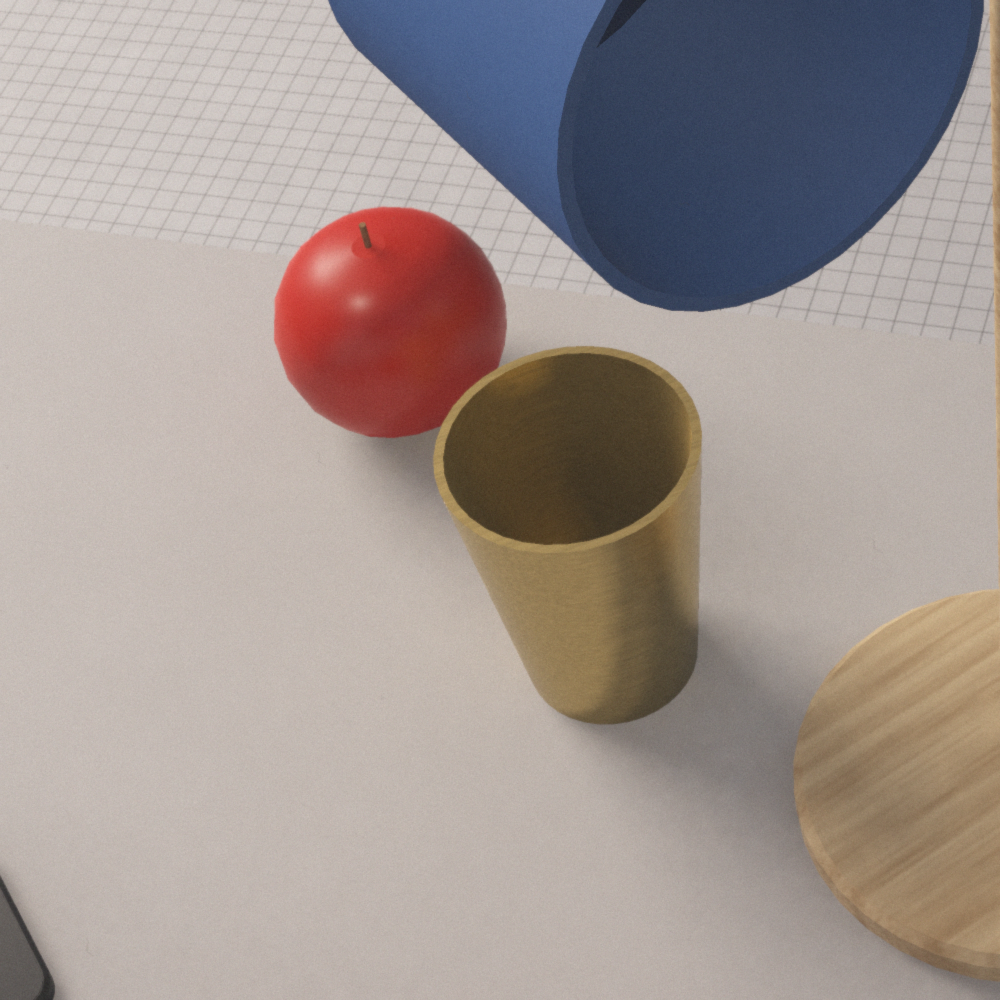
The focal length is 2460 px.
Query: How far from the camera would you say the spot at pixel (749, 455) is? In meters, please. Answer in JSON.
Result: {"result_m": 0.859}
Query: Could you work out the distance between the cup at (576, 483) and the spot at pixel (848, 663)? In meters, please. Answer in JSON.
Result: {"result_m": 0.104}
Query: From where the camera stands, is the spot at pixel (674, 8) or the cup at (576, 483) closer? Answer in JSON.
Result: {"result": "spot at pixel (674, 8)"}
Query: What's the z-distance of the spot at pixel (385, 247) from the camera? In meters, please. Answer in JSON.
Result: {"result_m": 0.845}
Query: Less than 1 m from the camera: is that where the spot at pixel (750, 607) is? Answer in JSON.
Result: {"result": true}
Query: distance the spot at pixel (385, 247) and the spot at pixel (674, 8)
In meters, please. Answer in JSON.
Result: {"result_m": 0.341}
